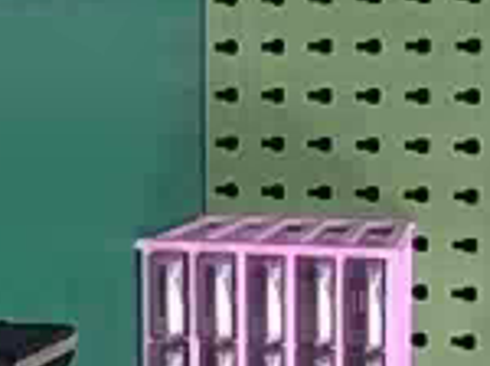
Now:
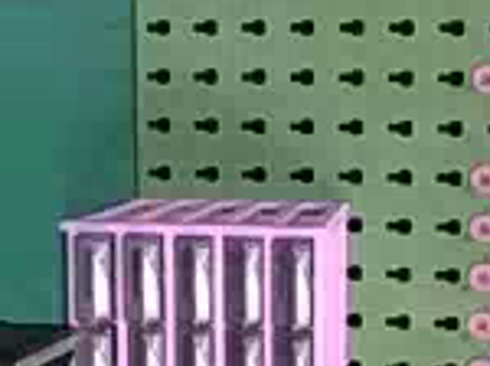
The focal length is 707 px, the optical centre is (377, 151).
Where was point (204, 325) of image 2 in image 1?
[275, 343]
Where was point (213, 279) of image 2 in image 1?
[285, 298]
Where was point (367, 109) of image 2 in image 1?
[433, 127]
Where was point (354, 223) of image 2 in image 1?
[420, 243]
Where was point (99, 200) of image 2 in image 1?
[171, 218]
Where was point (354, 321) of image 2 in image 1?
[419, 341]
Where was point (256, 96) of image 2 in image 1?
[322, 115]
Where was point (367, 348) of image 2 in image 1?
out of view
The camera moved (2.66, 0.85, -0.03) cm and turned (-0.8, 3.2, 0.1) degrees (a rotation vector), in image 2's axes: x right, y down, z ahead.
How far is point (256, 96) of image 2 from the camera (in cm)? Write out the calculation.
Match in image 1: (322, 115)
Lens distortion: small
Corrected for the turn = (322, 115) rotated by (0.8, -3.2, -0.1) degrees = (282, 105)
Shift in x = 282 - 256 = 26 px
Pixels from centre = 282 - 377 = -95 px
Depth = (focal length · move right - pixels from centre · move ahead) / shift = (707 · 2.66 - (-95) · (-0.03)) / 26 = (1880.62 - 2.85) / 26 = 1877.77 / 26 = 72.2 cm
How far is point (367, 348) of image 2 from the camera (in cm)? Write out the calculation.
Match in image 1: out of view, so can't triangulate
Depth by eye ≈ 72.6 cm
